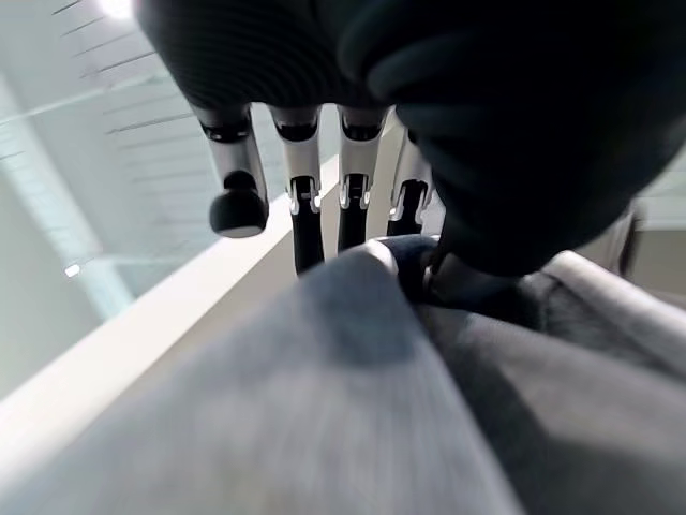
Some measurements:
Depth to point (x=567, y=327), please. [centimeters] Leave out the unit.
7.6
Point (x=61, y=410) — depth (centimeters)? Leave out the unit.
14.6
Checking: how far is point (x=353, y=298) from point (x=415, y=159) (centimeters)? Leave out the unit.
8.1
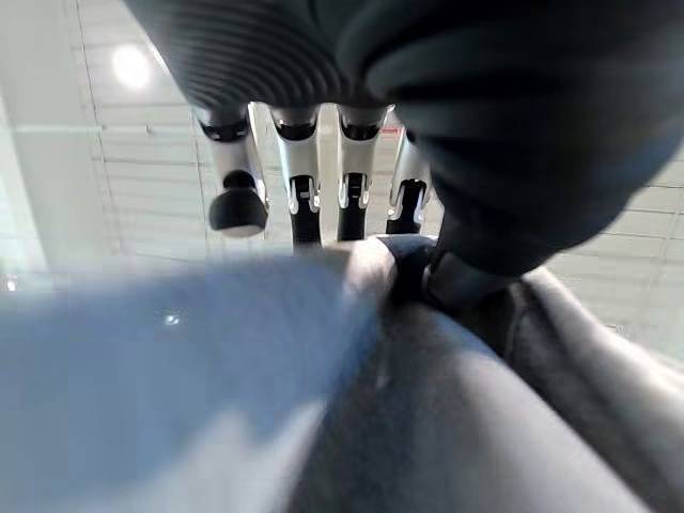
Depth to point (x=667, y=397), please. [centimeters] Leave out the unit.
6.0
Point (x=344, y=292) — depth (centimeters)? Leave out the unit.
7.2
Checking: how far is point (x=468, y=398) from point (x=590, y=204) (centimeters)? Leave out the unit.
4.2
